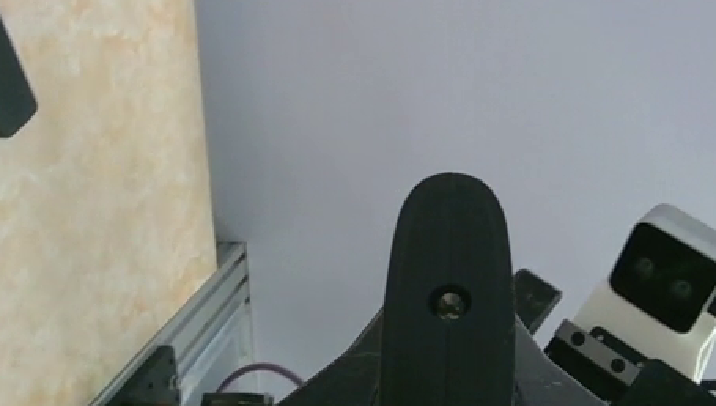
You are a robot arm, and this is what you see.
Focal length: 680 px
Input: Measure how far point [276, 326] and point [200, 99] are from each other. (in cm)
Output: Just about 30.8 centimeters.
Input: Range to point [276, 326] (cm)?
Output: The camera is 86.6 centimeters from point [276, 326].
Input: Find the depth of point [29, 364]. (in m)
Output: That's 0.463 meters.
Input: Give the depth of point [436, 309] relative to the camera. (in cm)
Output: Somewhere near 8.3 centimeters.
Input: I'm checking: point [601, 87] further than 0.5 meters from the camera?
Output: yes
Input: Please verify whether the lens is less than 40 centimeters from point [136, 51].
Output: no
